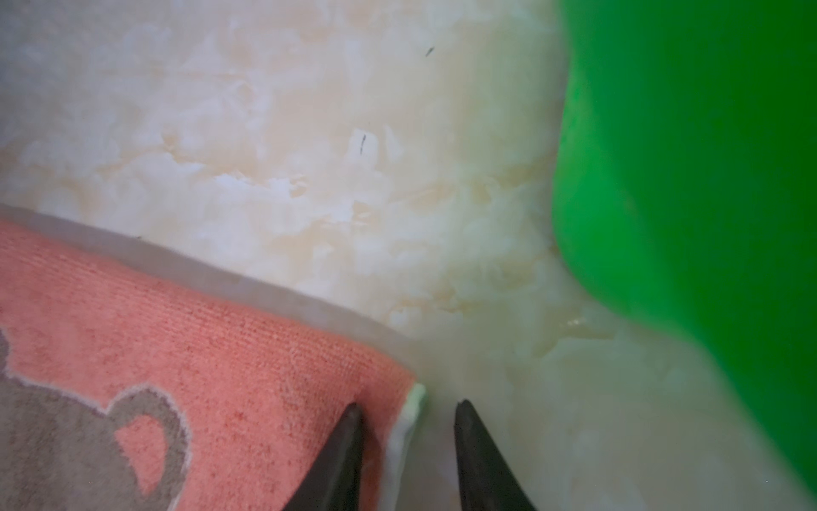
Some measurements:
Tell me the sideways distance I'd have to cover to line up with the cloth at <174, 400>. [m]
0.083 m left
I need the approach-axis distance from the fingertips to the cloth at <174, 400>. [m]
0.009 m
